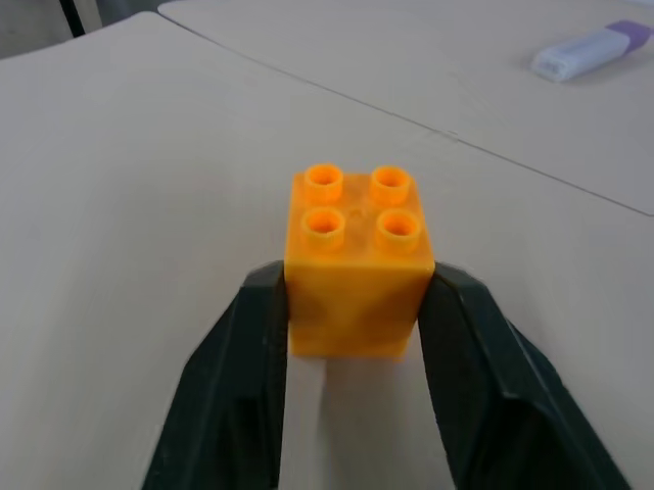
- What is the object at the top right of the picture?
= A whitish tube-shaped item with a purple end
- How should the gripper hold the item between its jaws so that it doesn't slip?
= Squeeze it firmly by its flat sides
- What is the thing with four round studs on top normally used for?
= Building things in play
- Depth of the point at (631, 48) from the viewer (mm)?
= 271
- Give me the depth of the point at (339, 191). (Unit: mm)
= 95
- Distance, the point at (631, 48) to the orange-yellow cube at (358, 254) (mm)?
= 308
